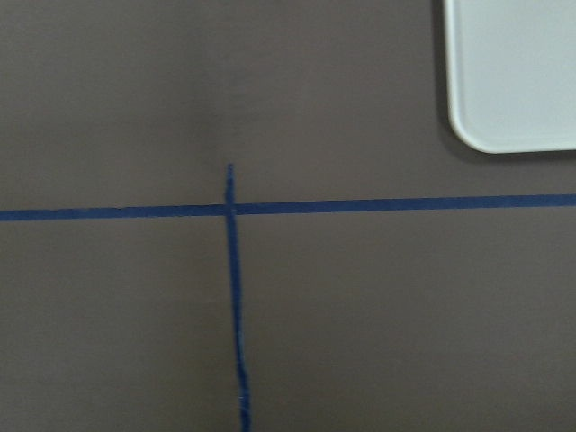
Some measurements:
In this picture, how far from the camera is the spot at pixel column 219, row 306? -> 37.8 cm.
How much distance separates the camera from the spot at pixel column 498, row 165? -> 34.6 cm.
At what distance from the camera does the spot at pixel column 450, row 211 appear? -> 35.3 cm.
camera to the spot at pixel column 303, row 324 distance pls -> 37.2 cm.
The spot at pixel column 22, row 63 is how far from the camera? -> 37.9 cm.
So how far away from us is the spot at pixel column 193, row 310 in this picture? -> 38.1 cm.
